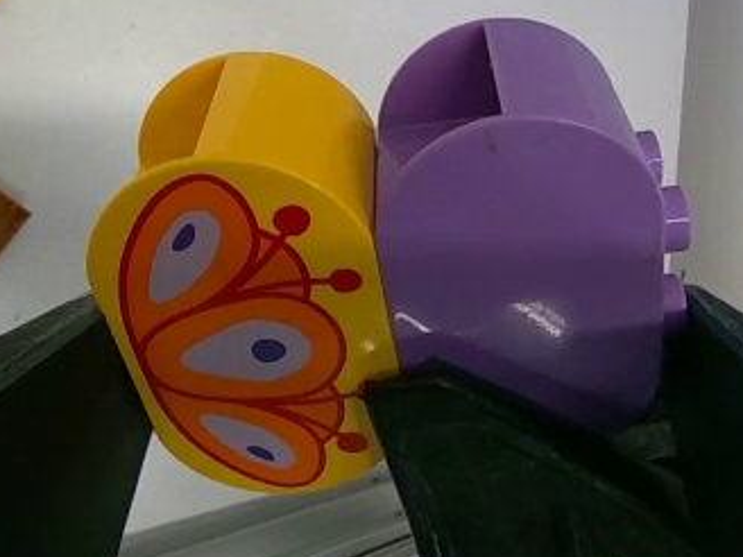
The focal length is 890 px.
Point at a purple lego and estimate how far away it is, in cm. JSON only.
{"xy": [528, 225], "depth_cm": 11.4}
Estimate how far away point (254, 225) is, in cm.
11.3
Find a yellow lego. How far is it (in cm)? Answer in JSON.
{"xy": [232, 259], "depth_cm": 11.6}
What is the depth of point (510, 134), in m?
0.108
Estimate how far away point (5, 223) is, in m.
0.357
